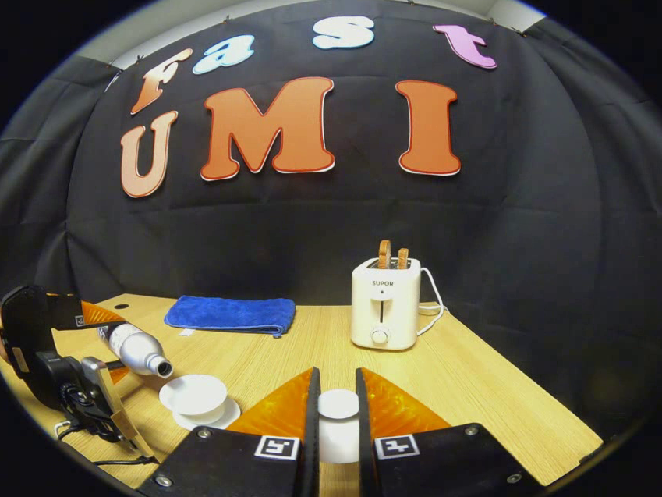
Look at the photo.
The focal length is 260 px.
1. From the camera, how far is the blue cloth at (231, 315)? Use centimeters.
55.1 centimeters, roughly.
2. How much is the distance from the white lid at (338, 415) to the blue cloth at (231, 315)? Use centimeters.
Just about 52.8 centimeters.
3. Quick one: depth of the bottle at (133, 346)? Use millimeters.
It's about 199 millimeters away.
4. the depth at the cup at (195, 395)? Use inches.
7.6 inches from the camera.
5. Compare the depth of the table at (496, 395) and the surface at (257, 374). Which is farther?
The surface at (257, 374) is more distant.
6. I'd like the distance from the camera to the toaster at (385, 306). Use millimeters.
The toaster at (385, 306) sits about 389 millimeters away.
